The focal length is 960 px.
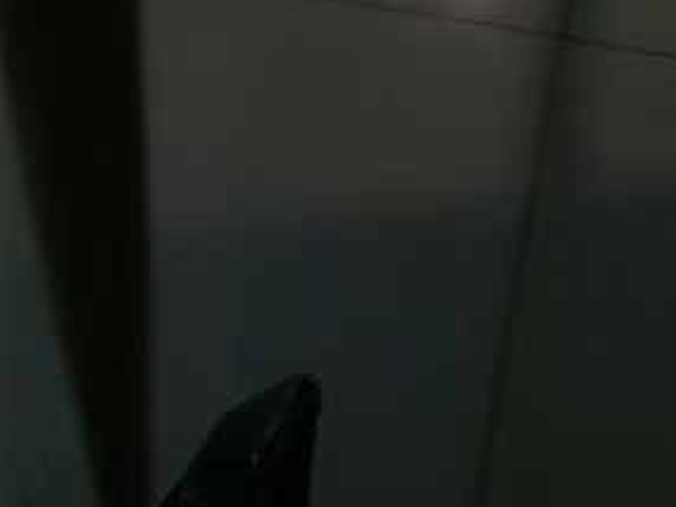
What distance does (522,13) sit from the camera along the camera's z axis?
0.954m

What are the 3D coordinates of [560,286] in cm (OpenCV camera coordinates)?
(19.2, 2.9, 80.6)

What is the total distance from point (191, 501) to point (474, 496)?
664 mm

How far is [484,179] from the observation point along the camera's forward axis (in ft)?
2.831

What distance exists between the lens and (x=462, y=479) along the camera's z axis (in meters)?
0.724

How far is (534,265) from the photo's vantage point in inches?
32.20

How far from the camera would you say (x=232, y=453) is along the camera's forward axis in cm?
9.1

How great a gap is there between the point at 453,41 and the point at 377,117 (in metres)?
0.118

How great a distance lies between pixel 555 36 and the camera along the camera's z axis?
36.86 inches

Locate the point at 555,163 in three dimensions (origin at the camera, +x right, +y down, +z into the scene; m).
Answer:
(0.201, -0.083, 0.866)

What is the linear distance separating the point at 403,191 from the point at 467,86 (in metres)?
0.133

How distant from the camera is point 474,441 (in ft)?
2.430

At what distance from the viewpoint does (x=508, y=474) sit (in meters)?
0.724

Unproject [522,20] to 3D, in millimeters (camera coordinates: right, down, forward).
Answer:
(185, -233, 949)

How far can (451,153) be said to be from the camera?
0.877 m
